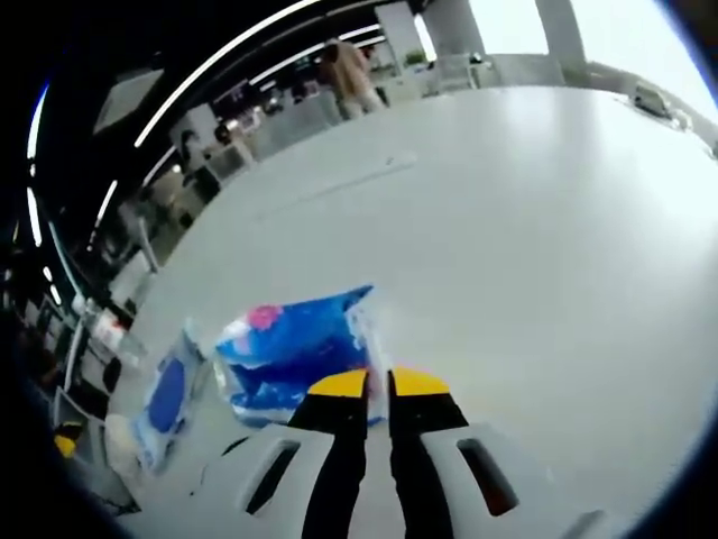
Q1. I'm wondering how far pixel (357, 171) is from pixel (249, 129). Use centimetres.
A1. Roughly 337.2 cm in a straight line.

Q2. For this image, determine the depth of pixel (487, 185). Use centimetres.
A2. About 23.9 cm from the camera.

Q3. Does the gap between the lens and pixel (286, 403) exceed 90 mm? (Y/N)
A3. Y

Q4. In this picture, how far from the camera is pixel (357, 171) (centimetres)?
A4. Around 38.3 cm.

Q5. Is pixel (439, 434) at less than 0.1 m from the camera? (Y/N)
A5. Y

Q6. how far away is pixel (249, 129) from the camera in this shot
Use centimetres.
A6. It's 270.2 cm away.

